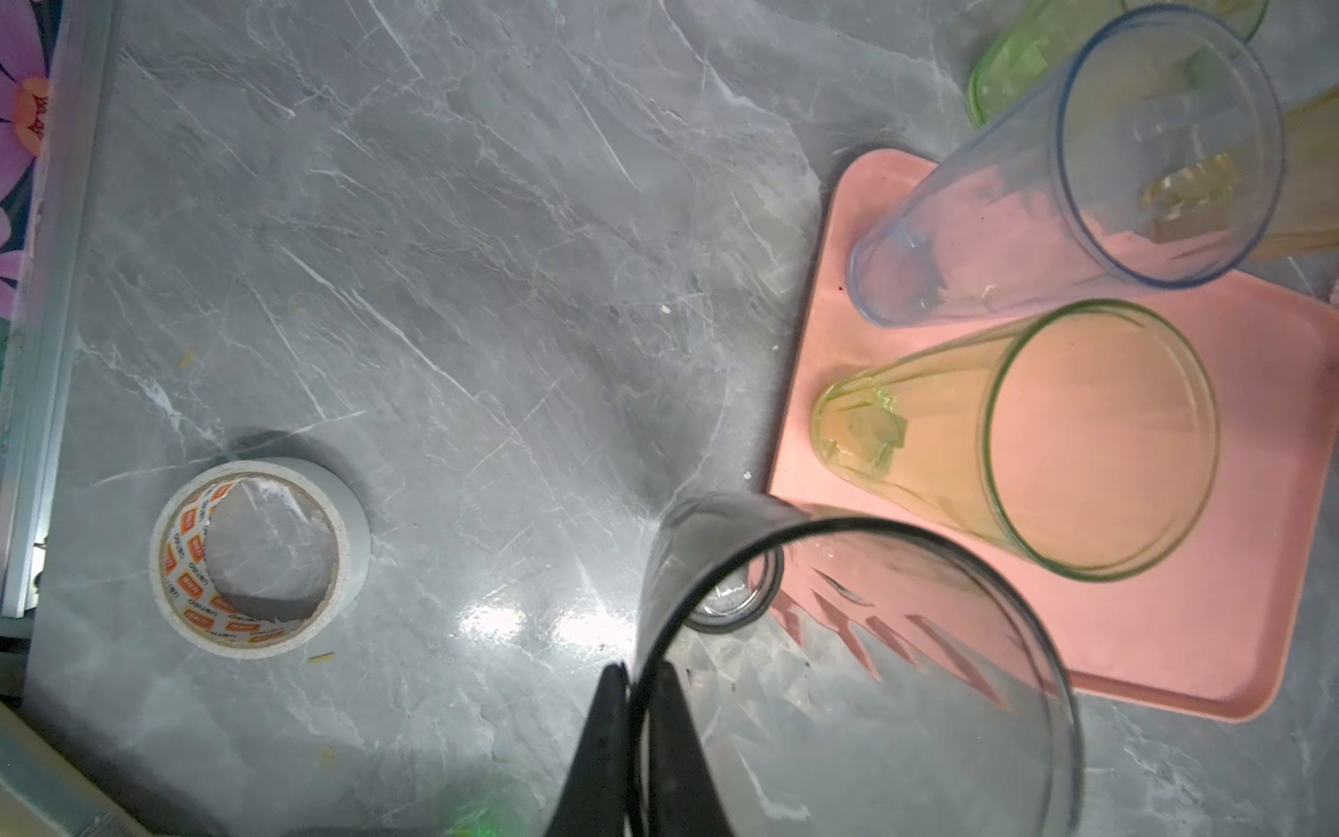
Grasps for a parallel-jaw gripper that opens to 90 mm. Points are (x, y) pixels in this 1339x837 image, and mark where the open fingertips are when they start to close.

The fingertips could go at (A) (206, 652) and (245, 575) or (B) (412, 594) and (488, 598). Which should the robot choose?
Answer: A

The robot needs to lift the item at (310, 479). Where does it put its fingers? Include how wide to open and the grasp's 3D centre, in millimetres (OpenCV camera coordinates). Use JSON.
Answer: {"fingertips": [[297, 594], [322, 650]], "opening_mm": 31, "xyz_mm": [-177, 99, 249]}

